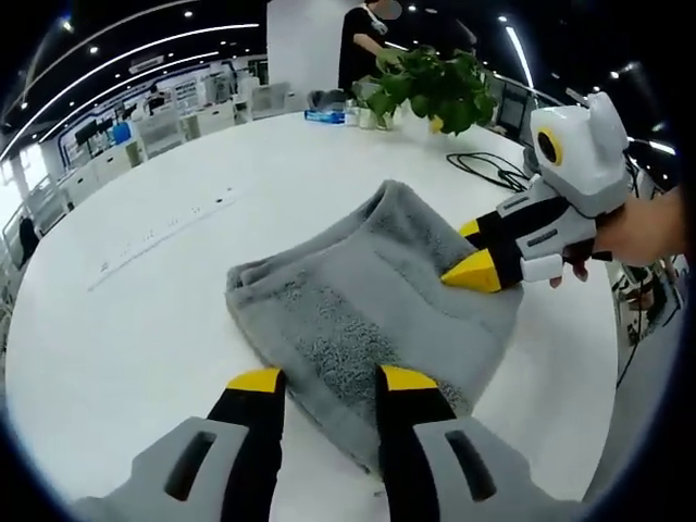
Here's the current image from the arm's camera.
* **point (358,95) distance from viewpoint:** 0.526 metres.
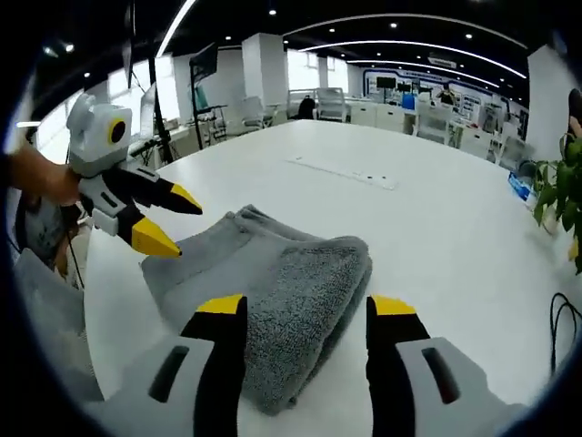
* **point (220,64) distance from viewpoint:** 3.527 metres.
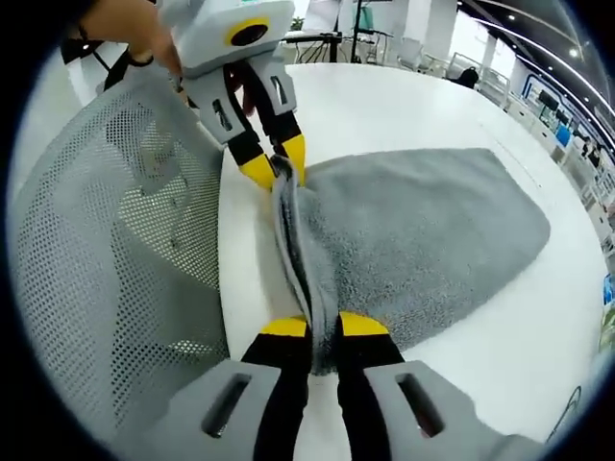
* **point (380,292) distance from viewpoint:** 0.129 metres.
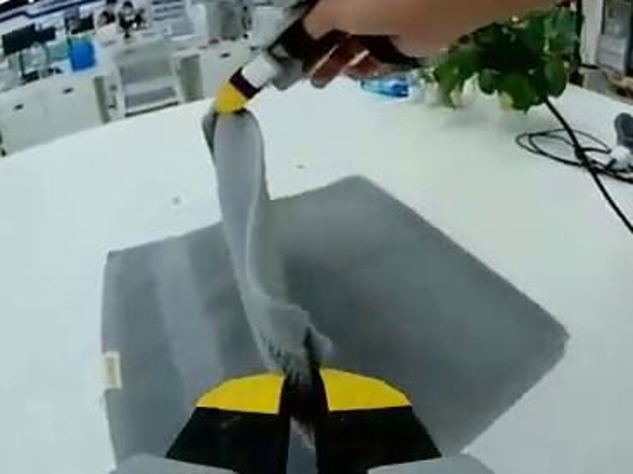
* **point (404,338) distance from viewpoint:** 0.291 metres.
